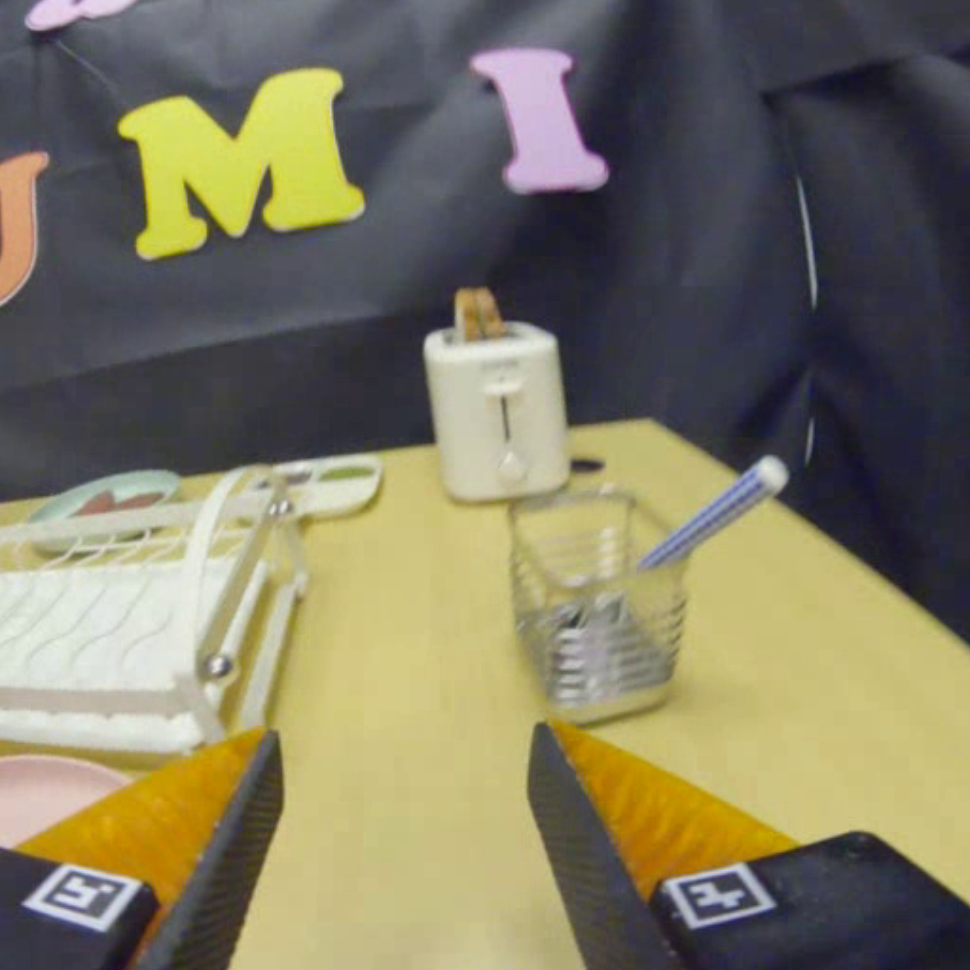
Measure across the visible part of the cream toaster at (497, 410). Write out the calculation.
Actual size ≈ 12.1 cm
Endpoints: (434, 419), (564, 402)
Apparent size = √((564 - 434)² + (419 - 402)²) = 131 px
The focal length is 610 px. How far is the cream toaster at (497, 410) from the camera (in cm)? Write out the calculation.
Distance from the camera = focal length × actual size / apparent size = 610 × 12.1 / 131 = 56.3 cm
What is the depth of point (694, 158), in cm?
72.5
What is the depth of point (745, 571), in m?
0.38
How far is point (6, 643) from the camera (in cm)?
38.5
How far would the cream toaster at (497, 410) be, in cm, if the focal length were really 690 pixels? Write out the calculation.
Distance from the camera = focal length × actual size / apparent size = 690 × 12.1 / 131 = 63.7 cm
